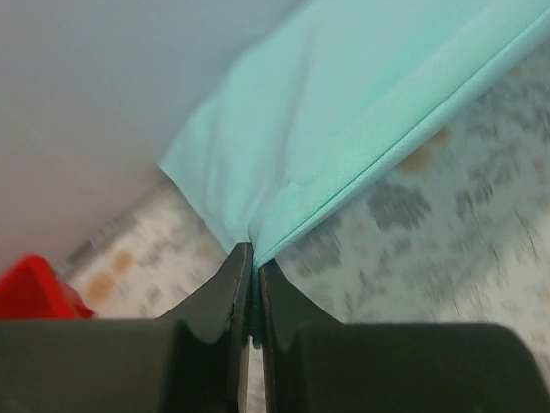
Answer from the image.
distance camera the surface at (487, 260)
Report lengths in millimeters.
The surface at (487, 260) sits about 351 mm away.

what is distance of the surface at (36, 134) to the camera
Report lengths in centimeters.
37.1 cm.

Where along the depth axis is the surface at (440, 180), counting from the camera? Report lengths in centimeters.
39.6 cm, roughly.

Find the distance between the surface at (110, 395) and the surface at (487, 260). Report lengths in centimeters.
They're about 38.0 cm apart.

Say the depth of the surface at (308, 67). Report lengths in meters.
Estimated at 0.409 m.

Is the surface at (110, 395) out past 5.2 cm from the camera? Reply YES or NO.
NO

